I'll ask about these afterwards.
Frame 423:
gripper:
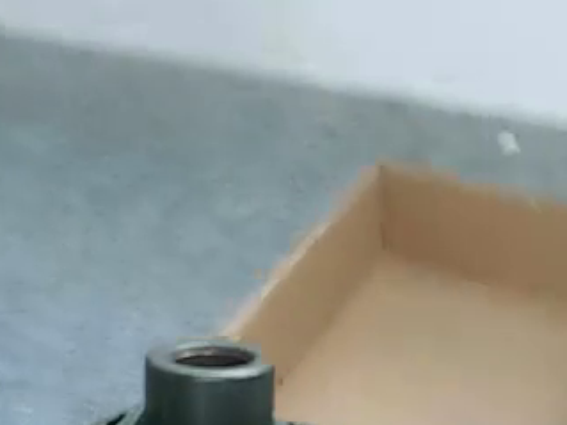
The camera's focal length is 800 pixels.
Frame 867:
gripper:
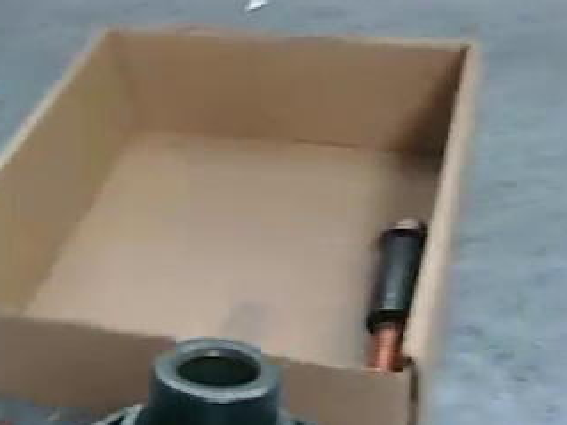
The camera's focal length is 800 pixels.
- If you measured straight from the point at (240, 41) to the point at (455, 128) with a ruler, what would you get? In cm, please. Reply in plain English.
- Between the point at (240, 41) and the point at (455, 128), the distance is 10.6 centimeters.
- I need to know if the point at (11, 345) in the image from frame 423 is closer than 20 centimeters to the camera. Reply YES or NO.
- NO
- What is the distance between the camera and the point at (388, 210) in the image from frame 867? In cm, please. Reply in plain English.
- The point at (388, 210) in the image from frame 867 has a depth from the camera of 31.1 centimeters.
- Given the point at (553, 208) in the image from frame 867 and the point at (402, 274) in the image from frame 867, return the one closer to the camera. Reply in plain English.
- Between the point at (553, 208) in the image from frame 867 and the point at (402, 274) in the image from frame 867, the lens is nearest to the point at (402, 274) in the image from frame 867.
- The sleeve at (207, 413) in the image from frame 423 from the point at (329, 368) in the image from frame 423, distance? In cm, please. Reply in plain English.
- The sleeve at (207, 413) in the image from frame 423 and the point at (329, 368) in the image from frame 423 are 24.1 centimeters apart.
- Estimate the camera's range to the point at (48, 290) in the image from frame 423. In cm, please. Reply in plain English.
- The image puts the point at (48, 290) in the image from frame 423 at a depth of 41.0 centimeters.
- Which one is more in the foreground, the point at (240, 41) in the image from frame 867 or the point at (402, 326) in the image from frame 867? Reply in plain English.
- Of the point at (240, 41) in the image from frame 867 and the point at (402, 326) in the image from frame 867, nearest the camera position is the point at (402, 326) in the image from frame 867.
